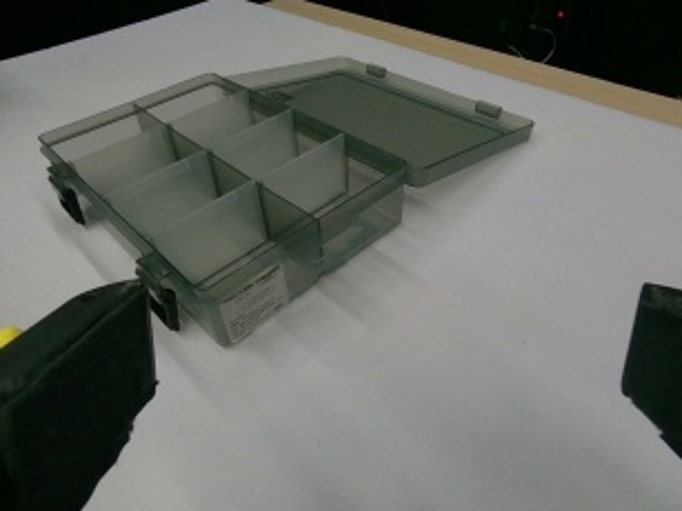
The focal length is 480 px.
Query: How far away from the viewer does the point at (52, 45) sit? Answer in inches.
Result: That's 24.1 in.
Query: How far is the point at (452, 43) from where the picture was taken? Answer in inches.
Result: It's about 19.7 in away.
Query: Depth reading at the point at (305, 332)? Answer in inches.
Result: 9.0 in.
Query: Can you measure the point at (500, 234) to the point at (467, 252)? Answer in inches.
Result: About 1.0 in.
Query: Work out how far the point at (52, 45) is from the point at (305, 332). Answer in inches.
Result: Around 23.7 in, point to point.
